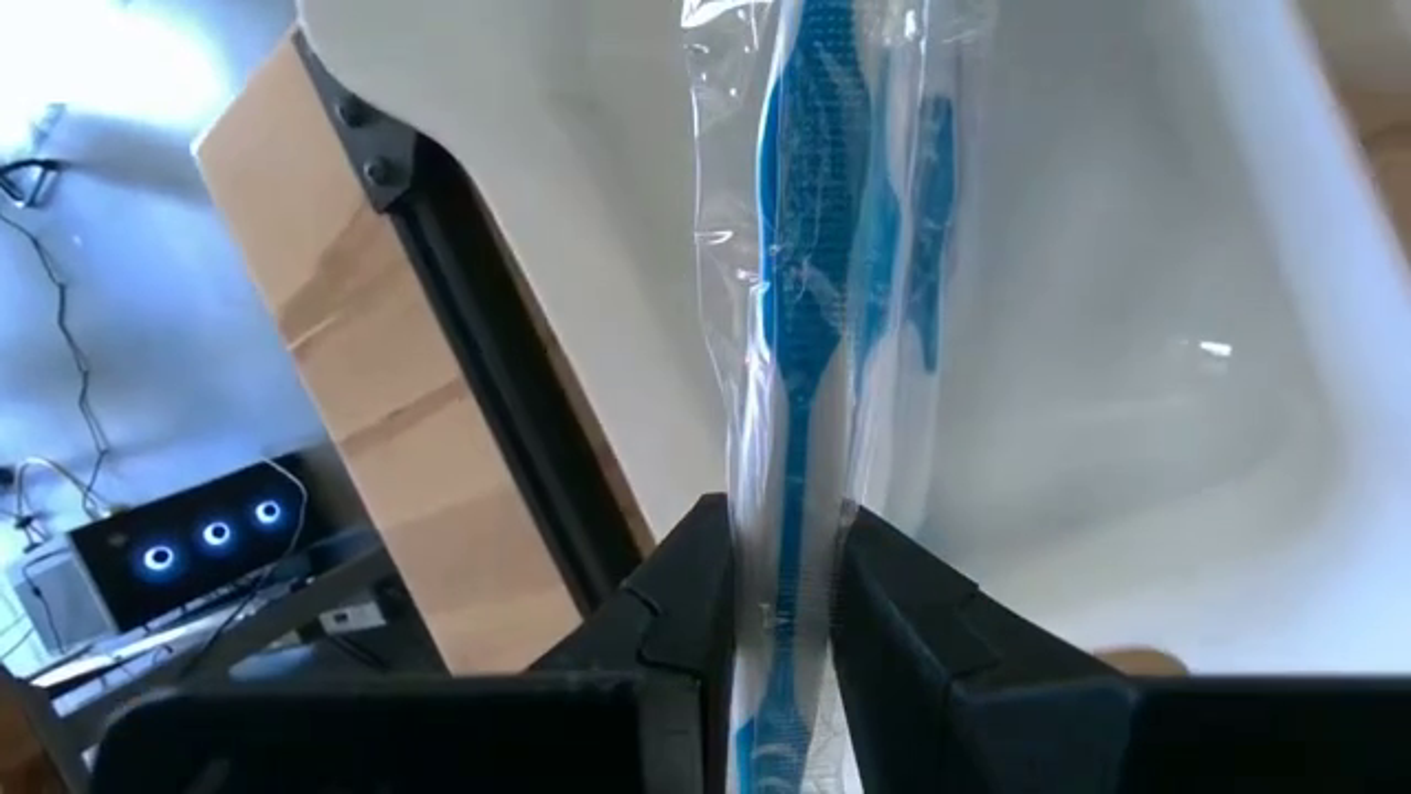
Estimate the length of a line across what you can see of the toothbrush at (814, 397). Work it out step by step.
Real size ≈ 1.1 cm
Opposite edges: (753, 394), (850, 400)
Apparent size = √((850 - 753)² + (400 - 394)²) = 97 px
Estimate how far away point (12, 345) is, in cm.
239.8
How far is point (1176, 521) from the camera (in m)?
0.168
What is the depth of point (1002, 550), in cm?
18.9
